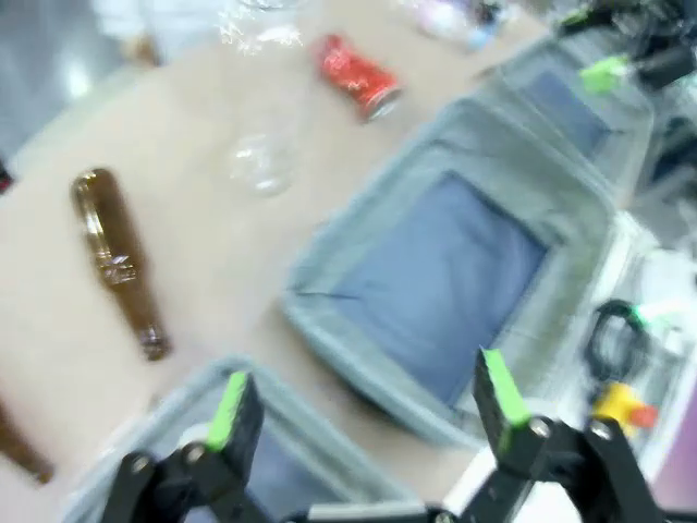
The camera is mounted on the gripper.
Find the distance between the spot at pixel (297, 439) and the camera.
Approx. 32.6 centimeters

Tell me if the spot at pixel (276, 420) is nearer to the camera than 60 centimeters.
Yes

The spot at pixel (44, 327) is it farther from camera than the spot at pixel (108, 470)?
Yes

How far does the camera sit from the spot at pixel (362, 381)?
Approx. 29.5 centimeters

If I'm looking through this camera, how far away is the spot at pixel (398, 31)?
Approx. 52.1 centimeters

